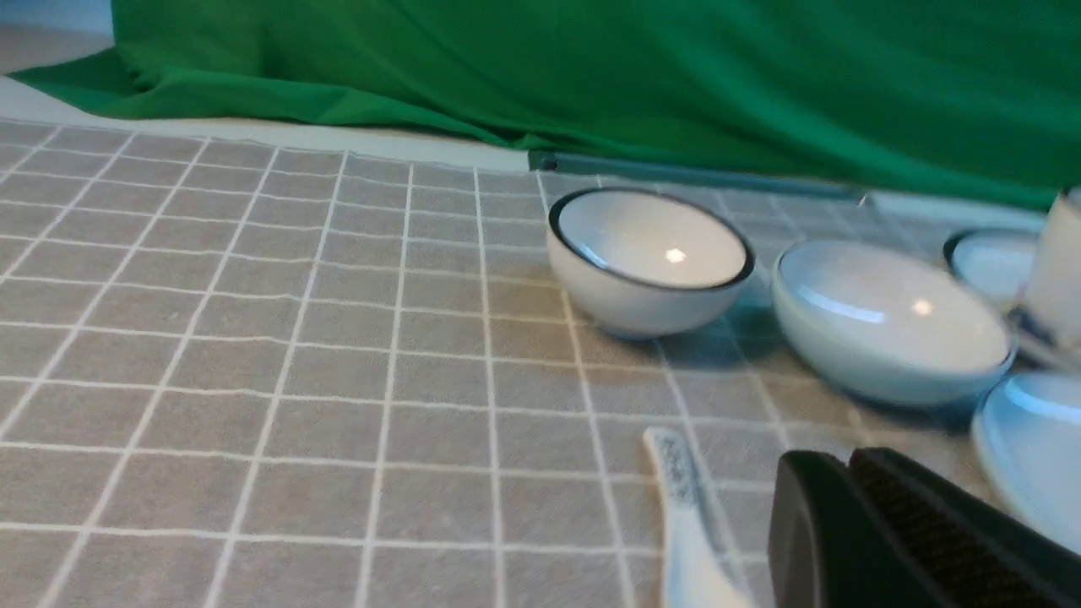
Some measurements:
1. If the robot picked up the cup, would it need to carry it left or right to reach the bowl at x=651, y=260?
left
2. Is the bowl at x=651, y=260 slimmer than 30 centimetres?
yes
